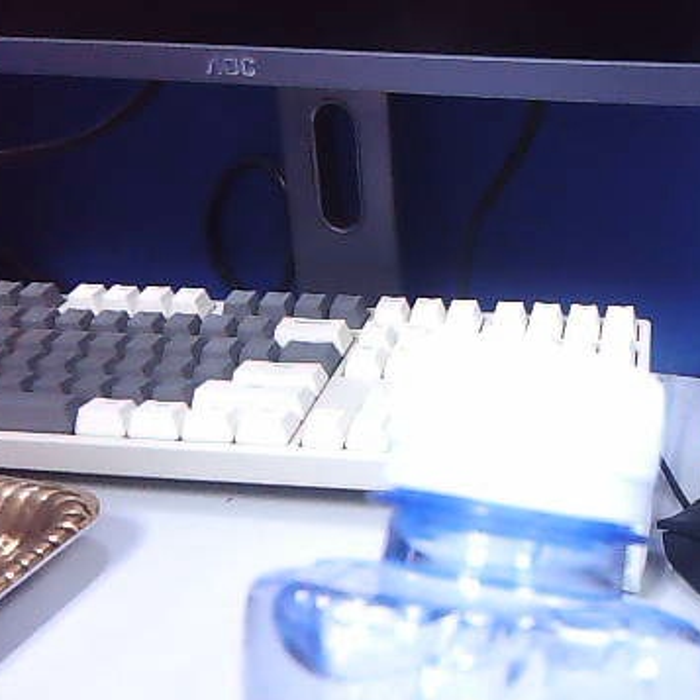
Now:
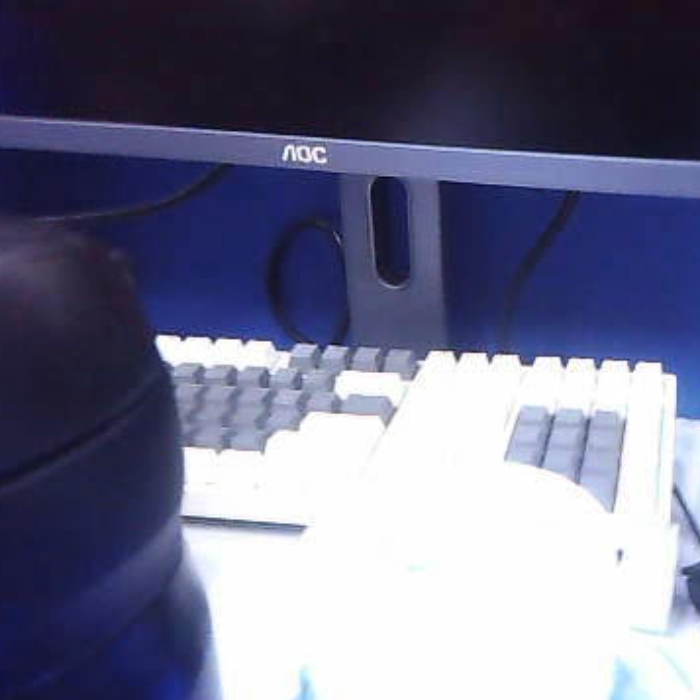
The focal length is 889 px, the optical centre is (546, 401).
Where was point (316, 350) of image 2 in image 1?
[254, 296]
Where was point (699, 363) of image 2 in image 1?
[674, 313]
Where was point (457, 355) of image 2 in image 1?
[411, 301]
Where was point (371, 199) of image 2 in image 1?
[314, 127]
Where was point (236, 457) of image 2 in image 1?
[158, 409]
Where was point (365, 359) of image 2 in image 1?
[309, 306]
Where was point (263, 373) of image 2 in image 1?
[194, 320]
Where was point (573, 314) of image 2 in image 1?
[539, 260]
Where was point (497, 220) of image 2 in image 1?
[454, 155]
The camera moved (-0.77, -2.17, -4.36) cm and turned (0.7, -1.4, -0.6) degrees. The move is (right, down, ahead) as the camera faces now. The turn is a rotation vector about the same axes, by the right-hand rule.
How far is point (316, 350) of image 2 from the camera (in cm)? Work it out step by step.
In image 1: (254, 296)
Lens distortion: small
Without the rotation = (254, 296) rotated by (-0.7, 1.4, 0.6) degrees = (279, 305)
Parallax in y = 305 - 350 = -45 px
Pixels from centre = 305 - 401 = -96 px
Depth = (focal length × move down - pixels from centre × move ahead) / parallax = (889 × (-2.17) - (-96) × (-4.36)) / (-45) = (-1929.13 - 418.56) / (-45) = -2347.69 / (-45) = 52.2 cm
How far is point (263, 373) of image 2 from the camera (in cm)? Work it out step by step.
In image 1: (194, 320)
Lens distortion: small
Without the rotation = (194, 320) rotated by (-0.7, 1.4, 0.6) degrees = (220, 328)
Parallax in y = 328 - 373 = -45 px
Pixels from centre = 328 - 401 = -73 px
Depth = (focal length × move down - pixels from centre × move ahead) / parallax = (889 × (-2.17) - (-73) × (-4.36)) / (-45) = (-1929.13 - 318.28) / (-45) = -2247.41 / (-45) = 49.9 cm
